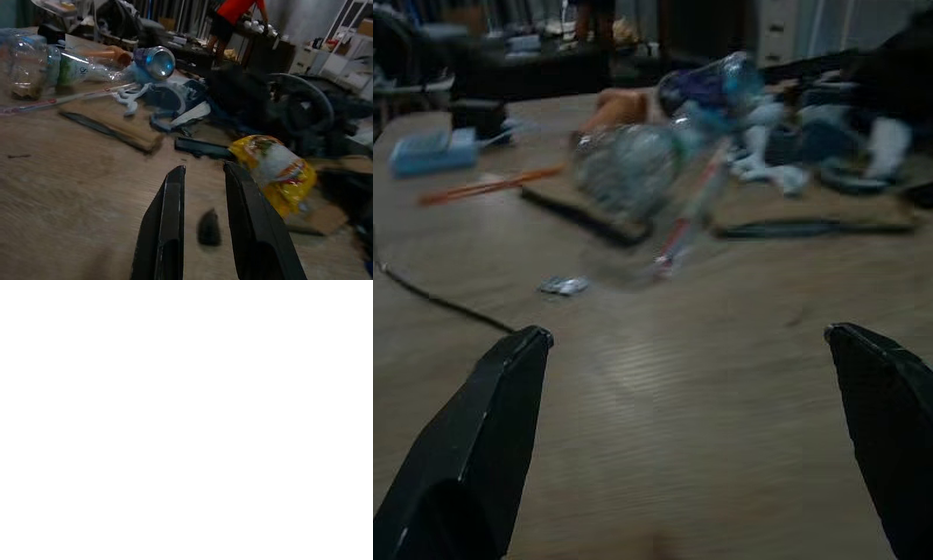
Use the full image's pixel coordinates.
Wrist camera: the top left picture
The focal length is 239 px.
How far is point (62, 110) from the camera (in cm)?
32.2
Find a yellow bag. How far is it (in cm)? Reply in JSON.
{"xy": [274, 169], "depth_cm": 25.1}
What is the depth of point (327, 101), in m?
0.33
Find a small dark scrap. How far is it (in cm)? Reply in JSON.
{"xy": [207, 228], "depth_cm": 21.0}
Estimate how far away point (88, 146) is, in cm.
27.0
